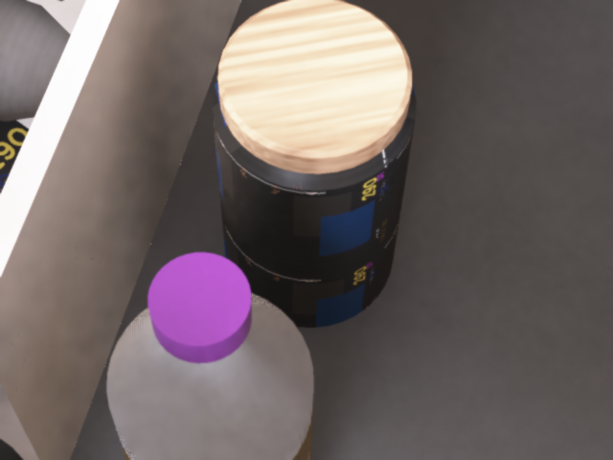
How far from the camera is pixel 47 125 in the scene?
0.458 m

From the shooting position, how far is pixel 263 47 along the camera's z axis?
0.498m

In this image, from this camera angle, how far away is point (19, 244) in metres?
0.442

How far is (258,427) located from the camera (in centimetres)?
41.9

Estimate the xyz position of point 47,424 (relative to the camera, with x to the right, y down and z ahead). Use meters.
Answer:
(-0.103, 0.077, 0.529)

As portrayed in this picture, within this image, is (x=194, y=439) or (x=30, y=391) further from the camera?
(x=30, y=391)

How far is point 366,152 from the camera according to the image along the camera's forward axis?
485 mm

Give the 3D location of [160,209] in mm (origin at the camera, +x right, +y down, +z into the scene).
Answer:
(-69, -10, 631)

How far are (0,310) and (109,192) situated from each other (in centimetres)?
10.7

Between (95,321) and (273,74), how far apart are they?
14.2 centimetres

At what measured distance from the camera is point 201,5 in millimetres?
612

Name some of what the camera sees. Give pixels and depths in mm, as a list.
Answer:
- jar (313, 155): 478 mm

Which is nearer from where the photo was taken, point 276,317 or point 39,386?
point 276,317

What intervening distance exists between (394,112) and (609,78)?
23.0 centimetres

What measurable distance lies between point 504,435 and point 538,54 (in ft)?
0.681

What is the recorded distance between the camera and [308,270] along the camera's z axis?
0.551m

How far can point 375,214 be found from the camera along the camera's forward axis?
0.527m

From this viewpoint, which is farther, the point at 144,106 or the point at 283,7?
the point at 144,106
